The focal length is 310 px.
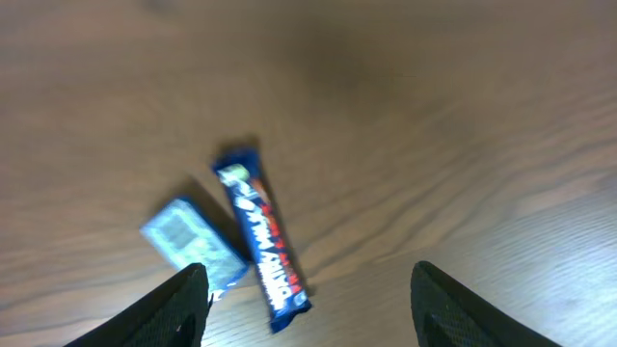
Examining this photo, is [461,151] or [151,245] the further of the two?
[461,151]

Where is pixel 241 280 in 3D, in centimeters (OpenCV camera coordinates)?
(-5.4, 9.2, 26.5)

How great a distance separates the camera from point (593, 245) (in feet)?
1.083

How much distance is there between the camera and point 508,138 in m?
0.322

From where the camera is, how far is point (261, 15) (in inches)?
11.26

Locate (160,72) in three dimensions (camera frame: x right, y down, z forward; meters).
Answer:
(-0.124, -0.085, 0.266)

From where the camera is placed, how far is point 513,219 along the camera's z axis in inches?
12.45

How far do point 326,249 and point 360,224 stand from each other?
0.038m

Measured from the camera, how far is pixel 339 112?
11.47 inches

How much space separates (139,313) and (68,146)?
247 mm

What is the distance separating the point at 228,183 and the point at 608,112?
1.381 ft

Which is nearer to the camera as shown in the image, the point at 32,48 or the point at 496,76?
the point at 32,48

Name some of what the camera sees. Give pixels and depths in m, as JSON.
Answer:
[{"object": "light blue packet", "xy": [188, 240], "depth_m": 0.244}, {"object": "dark blue bar", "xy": [260, 236], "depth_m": 0.253}]

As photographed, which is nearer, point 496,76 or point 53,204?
point 53,204

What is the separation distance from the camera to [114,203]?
0.827ft

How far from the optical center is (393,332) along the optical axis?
0.285 metres

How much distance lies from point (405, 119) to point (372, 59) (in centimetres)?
6.6

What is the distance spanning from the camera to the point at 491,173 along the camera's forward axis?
315 mm
